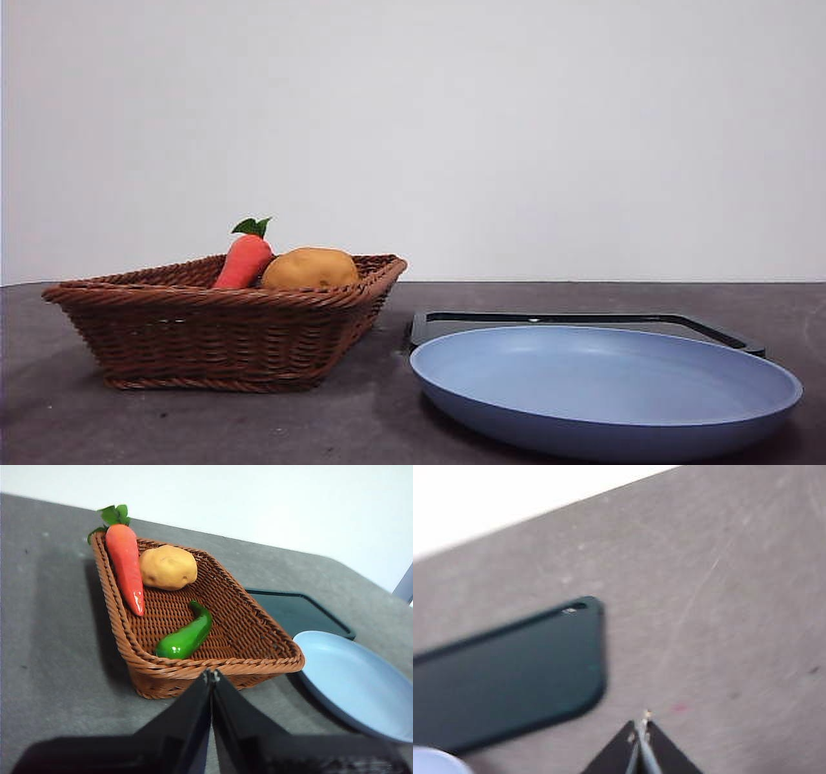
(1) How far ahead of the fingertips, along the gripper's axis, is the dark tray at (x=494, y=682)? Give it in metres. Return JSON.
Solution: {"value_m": 0.236}
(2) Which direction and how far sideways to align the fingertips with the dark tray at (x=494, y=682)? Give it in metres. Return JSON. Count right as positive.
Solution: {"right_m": -0.126}
